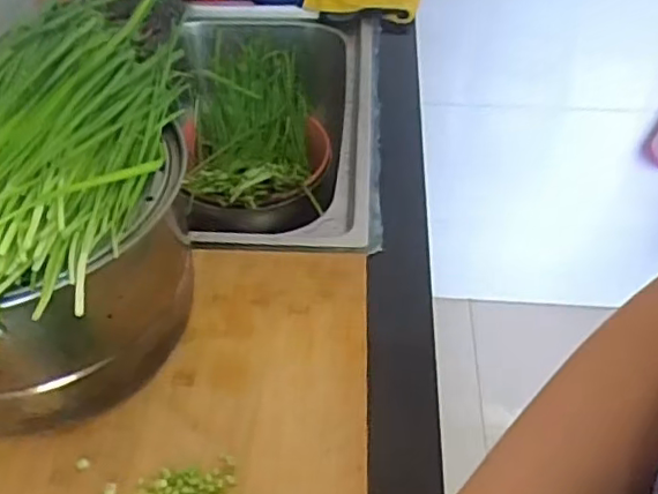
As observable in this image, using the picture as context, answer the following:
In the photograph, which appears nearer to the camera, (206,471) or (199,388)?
(206,471)

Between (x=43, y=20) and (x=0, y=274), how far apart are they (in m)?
0.306

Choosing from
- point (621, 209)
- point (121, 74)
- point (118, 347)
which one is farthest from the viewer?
point (621, 209)

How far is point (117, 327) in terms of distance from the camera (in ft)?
1.612

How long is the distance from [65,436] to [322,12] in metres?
0.808

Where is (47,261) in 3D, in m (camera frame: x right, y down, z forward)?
(-0.177, 0.009, 0.432)

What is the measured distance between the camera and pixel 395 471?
58.8 centimetres

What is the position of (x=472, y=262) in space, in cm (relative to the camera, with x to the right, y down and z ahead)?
(31.4, 3.5, 156.2)

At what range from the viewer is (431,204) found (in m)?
1.456

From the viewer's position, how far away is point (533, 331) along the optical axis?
1.662 meters

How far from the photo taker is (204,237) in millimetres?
725

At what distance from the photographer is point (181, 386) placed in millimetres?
582

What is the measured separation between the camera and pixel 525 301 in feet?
5.344

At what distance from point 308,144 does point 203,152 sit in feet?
0.553

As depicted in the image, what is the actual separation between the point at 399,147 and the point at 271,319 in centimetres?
55.0

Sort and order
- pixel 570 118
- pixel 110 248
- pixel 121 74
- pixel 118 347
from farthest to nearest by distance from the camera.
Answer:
pixel 570 118
pixel 121 74
pixel 118 347
pixel 110 248

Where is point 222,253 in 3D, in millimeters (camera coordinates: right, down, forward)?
(-109, 7, 708)

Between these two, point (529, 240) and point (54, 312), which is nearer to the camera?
point (54, 312)

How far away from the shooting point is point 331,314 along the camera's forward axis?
2.127 ft

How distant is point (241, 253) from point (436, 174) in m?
0.770

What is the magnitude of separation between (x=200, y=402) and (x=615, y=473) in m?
0.347

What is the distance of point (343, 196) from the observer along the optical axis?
2.668 ft

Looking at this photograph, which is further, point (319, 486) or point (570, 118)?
point (570, 118)
